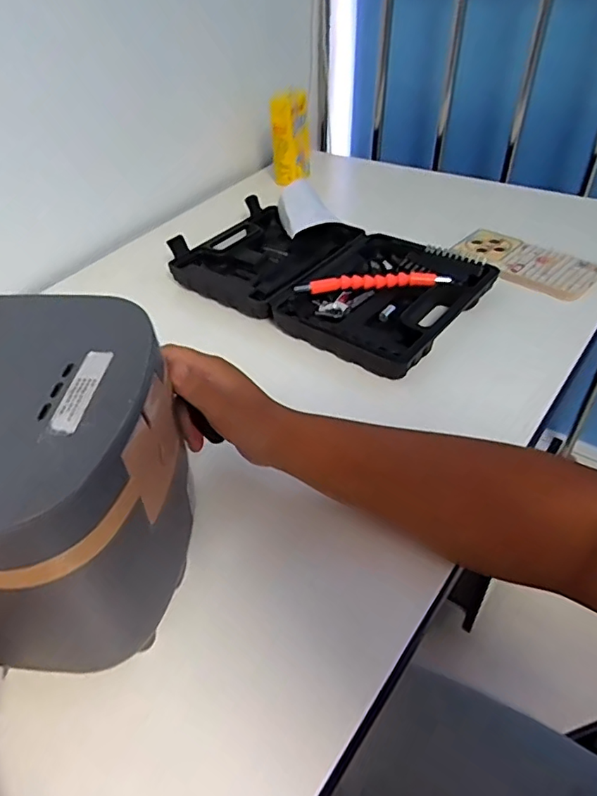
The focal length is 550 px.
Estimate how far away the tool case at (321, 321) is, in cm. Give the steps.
Endpoints: (173, 237), (449, 325)
True size ≈ 36.2 cm
Apparent size = √((449 - 173)² + (325 - 237)²) = 290 px
Distance = focal length × true size / apparent size = 550 × 36.2 / 290 = 68.7 cm
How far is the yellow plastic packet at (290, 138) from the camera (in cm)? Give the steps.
Endpoints: (287, 90), (292, 183)
True size ≈ 15.2 cm
Apparent size = √((292 - 287)² + (183 - 90)²) = 93 px
Distance = focal length × true size / apparent size = 550 × 15.2 / 93 = 89.9 cm
